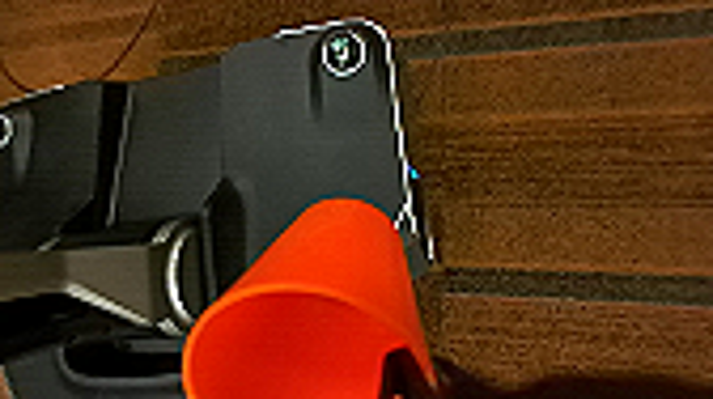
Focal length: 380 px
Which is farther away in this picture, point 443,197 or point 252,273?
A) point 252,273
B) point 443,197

B

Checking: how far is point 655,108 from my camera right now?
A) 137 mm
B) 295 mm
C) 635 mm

C

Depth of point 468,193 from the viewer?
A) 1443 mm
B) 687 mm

B

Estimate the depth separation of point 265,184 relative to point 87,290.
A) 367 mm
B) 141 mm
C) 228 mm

B

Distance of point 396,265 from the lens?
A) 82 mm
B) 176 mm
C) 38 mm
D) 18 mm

B

